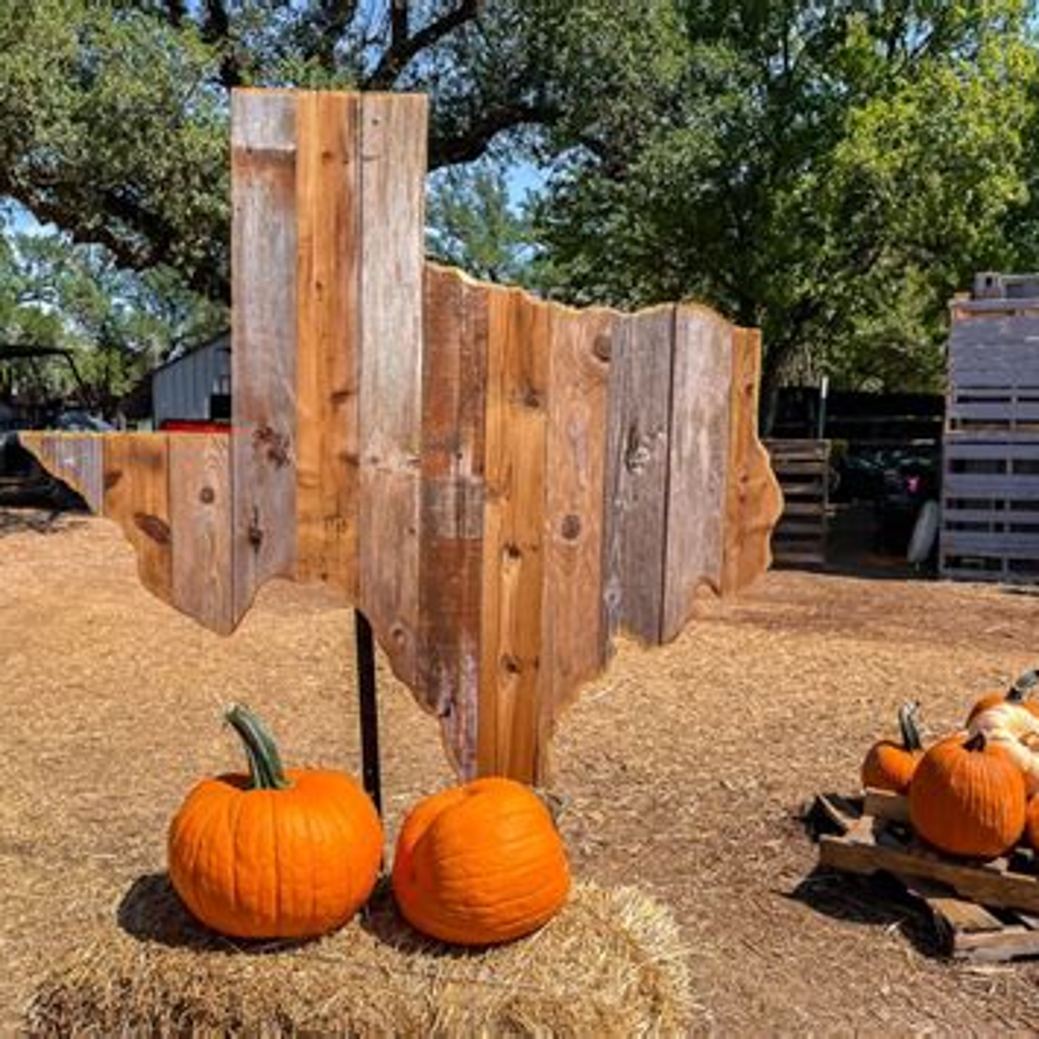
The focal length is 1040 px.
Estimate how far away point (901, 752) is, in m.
3.764
